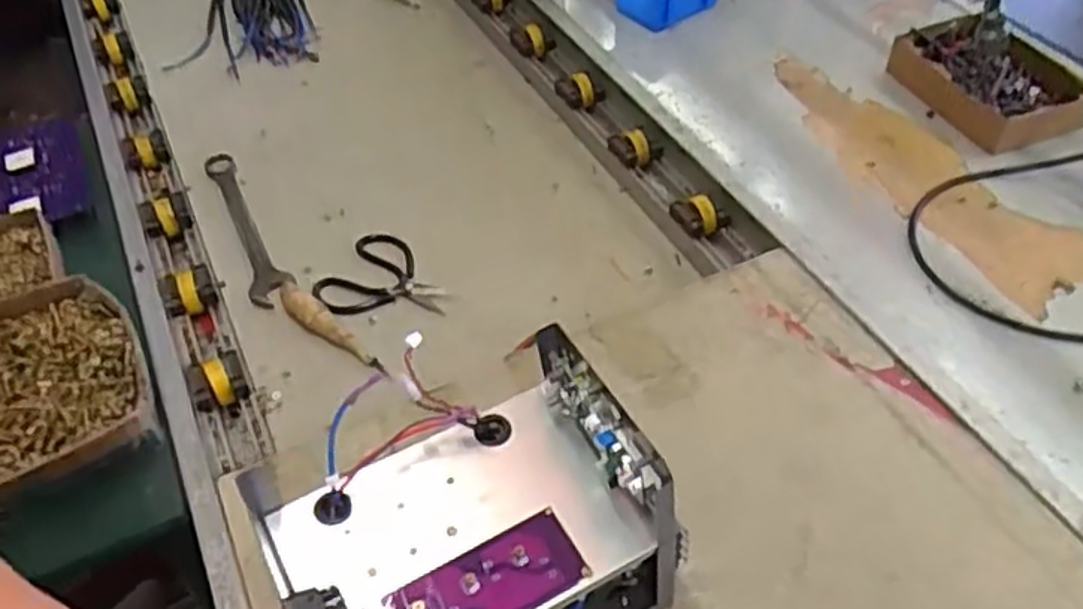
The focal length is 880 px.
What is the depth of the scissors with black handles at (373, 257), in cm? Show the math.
Opposite edges: (313, 296), (444, 290)
Real size ≈ 15.4 cm
Apparent size = sqrt((444 - 313)^2 + (296 - 290)^2) = 131 px
Distance from the camera = focal length * real size / apparent size = 880 * 15.4 / 131 = 103.5 cm
